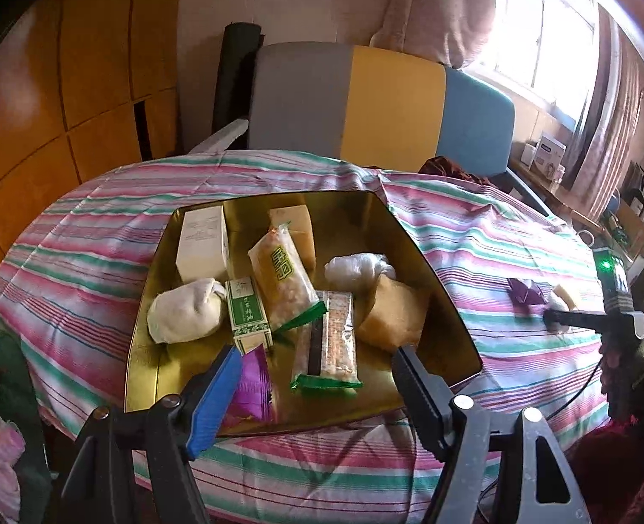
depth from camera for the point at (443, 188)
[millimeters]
~472mm
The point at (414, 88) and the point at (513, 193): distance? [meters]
~0.605m
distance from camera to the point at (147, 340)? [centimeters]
~18.1cm
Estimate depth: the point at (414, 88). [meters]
~0.796m
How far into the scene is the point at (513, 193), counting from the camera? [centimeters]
~89.2cm
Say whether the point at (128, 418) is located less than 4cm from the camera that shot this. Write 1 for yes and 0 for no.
0
